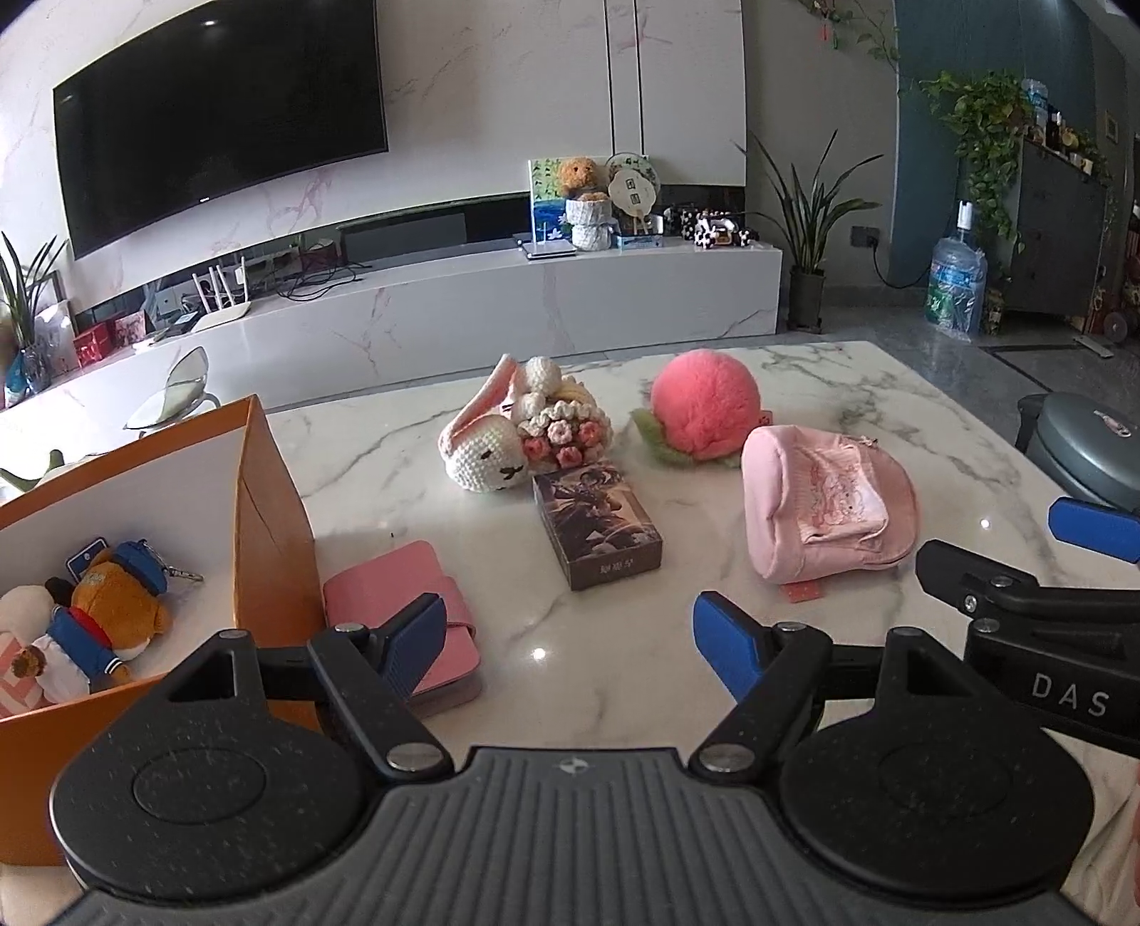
Operator: Suppose the knitted bunny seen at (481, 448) leans over sideways onto the pink ball. Which side of the knitted bunny should be propped, right or left, camera's view?
Robot: Right
Operator: Turn this picture upside down. Is the pink ball then on the right or left of the pink wallet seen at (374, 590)?
Robot: Left
